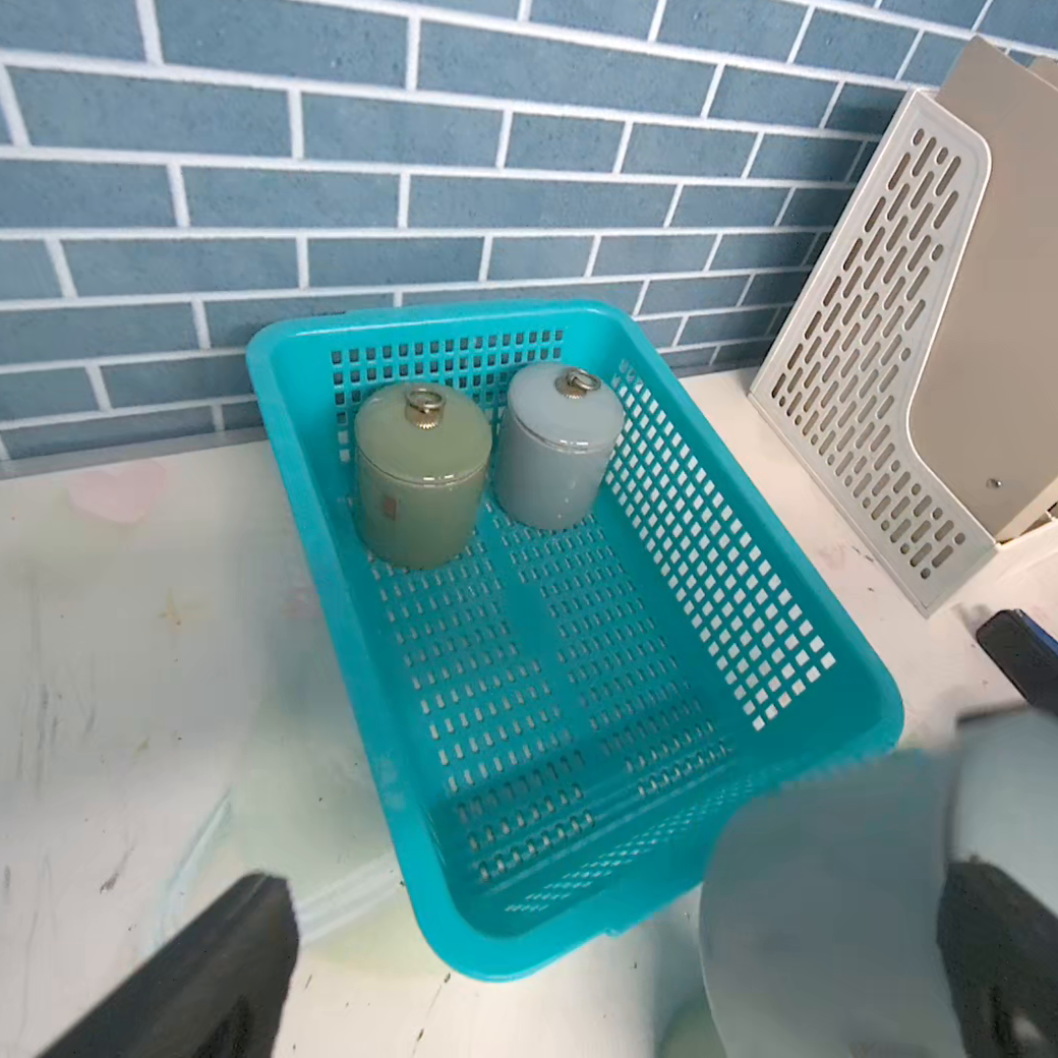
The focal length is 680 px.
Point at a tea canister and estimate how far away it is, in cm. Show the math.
Pixel: (424, 441)
Edge pixels: (357, 477), (487, 472)
Span in the image = √((487 - 357)² + (477 - 472)²) = 130 px
True span ≈ 7.6 cm
Depth = focal length · true span / span in the image = 680 · 7.6 / 130 = 39.8 cm
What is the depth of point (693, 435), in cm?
46.5
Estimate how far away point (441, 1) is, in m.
0.371
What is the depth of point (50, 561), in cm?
39.5
